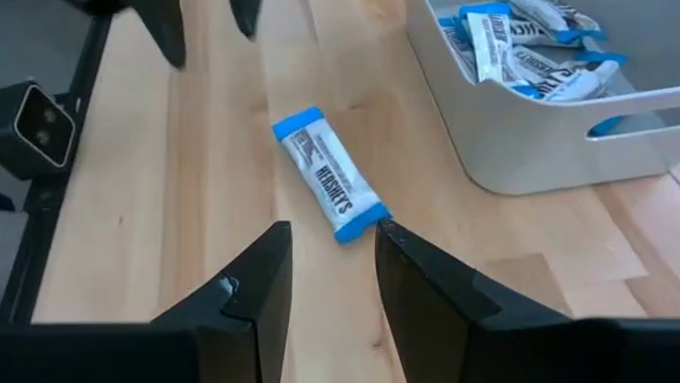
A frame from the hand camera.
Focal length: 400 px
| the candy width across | 1.2 in |
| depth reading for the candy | 9.0 in |
